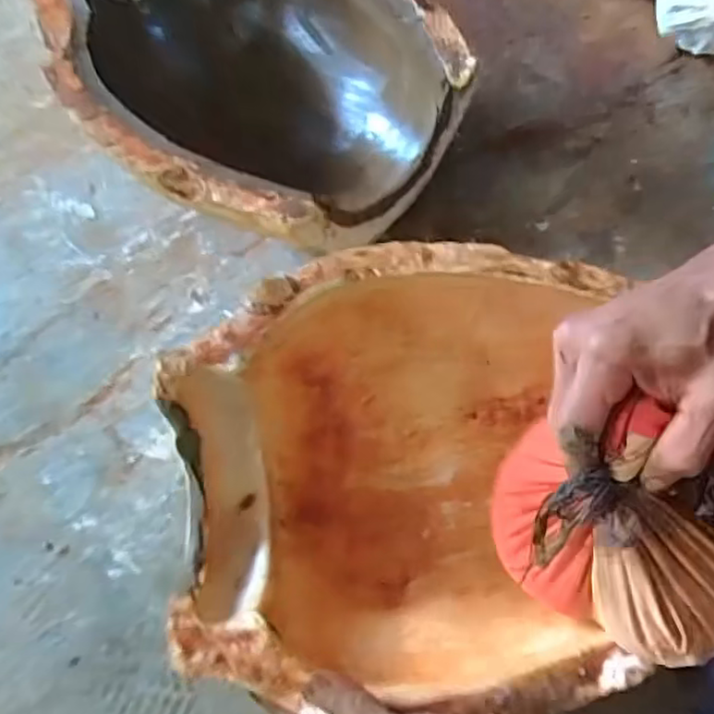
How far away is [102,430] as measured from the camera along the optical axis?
60.7 centimetres

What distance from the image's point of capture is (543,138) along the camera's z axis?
650mm

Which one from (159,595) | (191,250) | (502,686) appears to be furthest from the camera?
(191,250)

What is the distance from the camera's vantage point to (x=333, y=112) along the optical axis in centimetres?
65.2

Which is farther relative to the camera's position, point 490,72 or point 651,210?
point 490,72

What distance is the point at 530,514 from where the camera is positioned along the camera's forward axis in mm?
375

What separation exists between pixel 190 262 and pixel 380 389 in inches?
10.27

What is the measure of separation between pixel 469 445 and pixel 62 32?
478 millimetres

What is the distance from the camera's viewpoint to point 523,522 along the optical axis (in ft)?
1.240

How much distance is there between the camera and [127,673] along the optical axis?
0.511m

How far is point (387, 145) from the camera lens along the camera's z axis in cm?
59.4

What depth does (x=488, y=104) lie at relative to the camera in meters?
0.665

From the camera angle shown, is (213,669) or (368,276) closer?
(213,669)

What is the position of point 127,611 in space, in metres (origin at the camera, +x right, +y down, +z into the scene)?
(-0.174, 0.202, 0.533)

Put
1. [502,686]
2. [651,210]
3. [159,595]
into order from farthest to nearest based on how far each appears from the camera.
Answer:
[651,210] > [159,595] > [502,686]

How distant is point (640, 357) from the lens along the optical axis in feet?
0.936

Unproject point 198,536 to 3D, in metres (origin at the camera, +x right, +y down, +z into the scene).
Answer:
(-0.099, 0.118, 0.437)

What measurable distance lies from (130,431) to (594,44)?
0.616m

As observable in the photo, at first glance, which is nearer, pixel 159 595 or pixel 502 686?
pixel 502 686

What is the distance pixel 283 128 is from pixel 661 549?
1.648 feet

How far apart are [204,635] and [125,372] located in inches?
12.42

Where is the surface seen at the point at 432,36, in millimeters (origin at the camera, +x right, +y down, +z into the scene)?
(69, -267, 547)

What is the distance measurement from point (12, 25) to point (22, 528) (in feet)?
1.955
